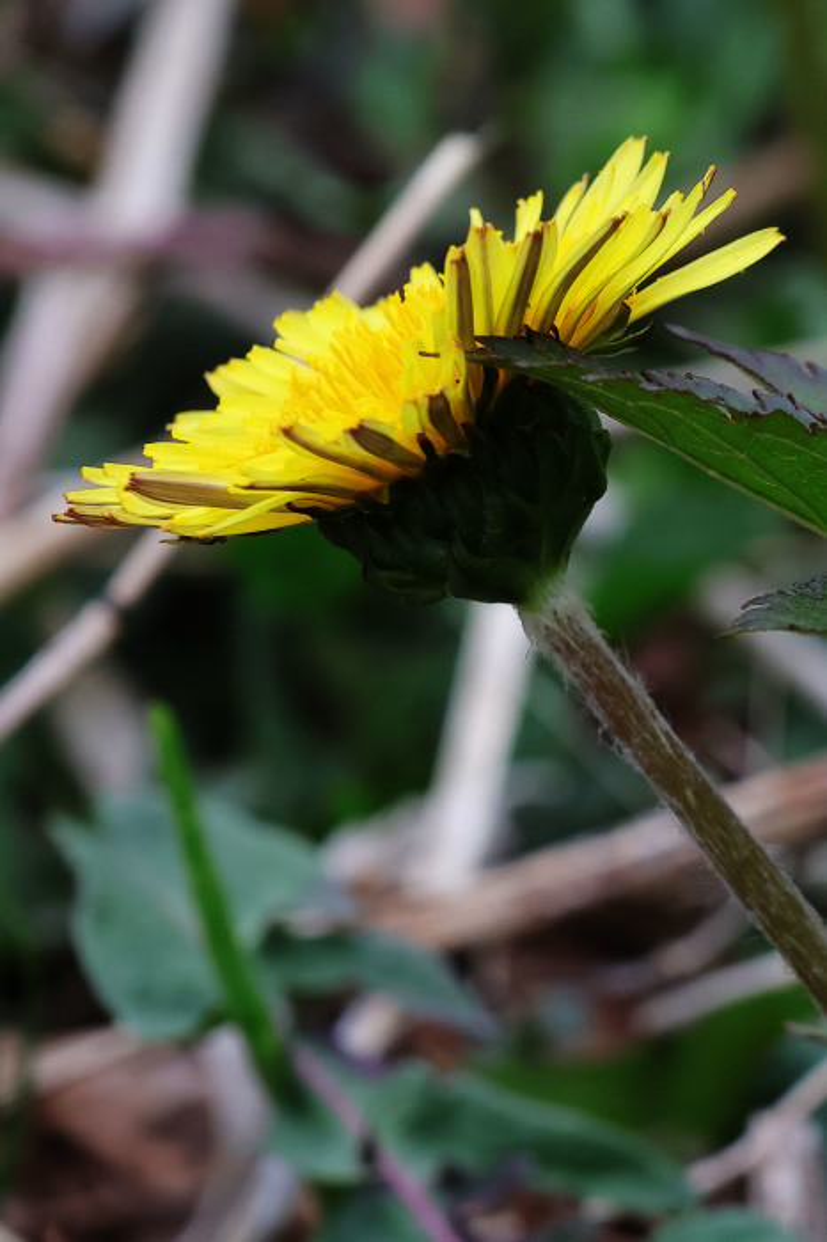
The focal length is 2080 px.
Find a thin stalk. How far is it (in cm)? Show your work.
Position in the image: (219, 914)
Endpoints: (155, 708), (275, 1095)
Apparent span = sqrt((275 - 155)**2 + (1095 - 708)**2) = 405 px
True span ~ 3.0 cm
Depth = focal length * true span / apparent span = 2080 * 3.0 / 405 = 15.4 cm
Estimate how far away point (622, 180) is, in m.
0.123
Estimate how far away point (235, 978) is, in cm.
15.6
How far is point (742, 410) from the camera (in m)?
0.114
